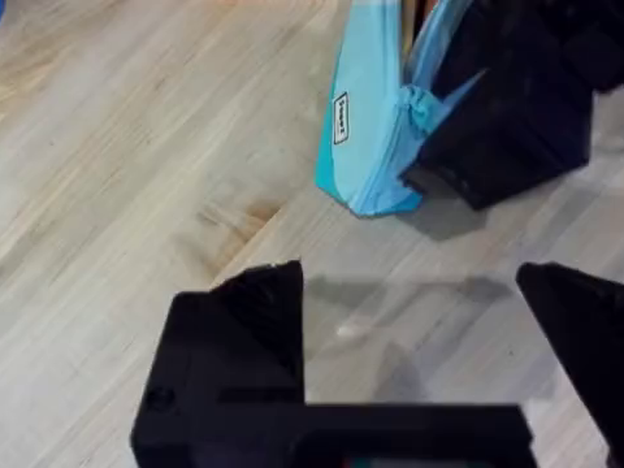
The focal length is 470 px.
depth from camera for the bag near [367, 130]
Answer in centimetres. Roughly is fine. It's about 29 cm away.
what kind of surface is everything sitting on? it's a light wooden surface with visible grain and a knot.
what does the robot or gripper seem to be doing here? it looks like an open gripper is hovering over the table near a light blue pouch, maybe about to reach for something.
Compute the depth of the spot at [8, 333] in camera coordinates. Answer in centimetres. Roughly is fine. Roughly 36 cm from the viewpoint.
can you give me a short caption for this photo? a black gripper above a pale wooden surface, with an open light blue pouch and a dark object near the top.
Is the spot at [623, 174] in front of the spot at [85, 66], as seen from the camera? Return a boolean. true
